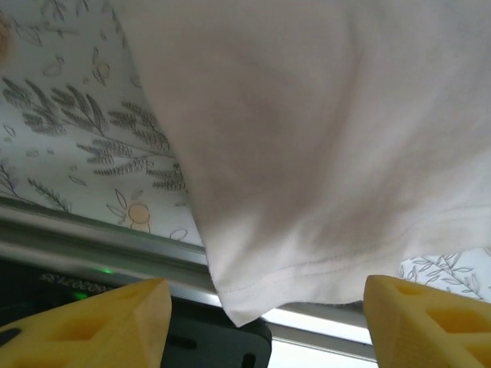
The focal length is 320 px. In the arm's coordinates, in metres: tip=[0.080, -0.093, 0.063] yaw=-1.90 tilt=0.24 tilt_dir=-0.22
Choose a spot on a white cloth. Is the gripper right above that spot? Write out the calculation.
White cloth: at (337, 117)
Going straight down, the gripper lands at: (268, 223)
Offset right in the image ~ 0.031 m
Offset up in the image ~ 0.049 m
Image right, in the arm's axes = (cos(yaw), sin(yaw)) = (cos(-1.90), sin(-1.90)) = (-0.323, -0.946)
Image up, in the arm's axes = (-sin(yaw), cos(yaw)) = (0.946, -0.323)
Move = offset right * image right + offset up * image up = 0.031 * (-0.323, -0.946) + 0.049 * (0.946, -0.323) = (0.036, -0.045) m
Goal = tip + move = (0.080, -0.093) + (0.036, -0.045) = (0.116, -0.138) m
Length of the move = sqrt(0.036**2 + (-0.045)**2) = 0.058 m
Lined up (within 0.02 m)? 0.058 >= 0.02, so no
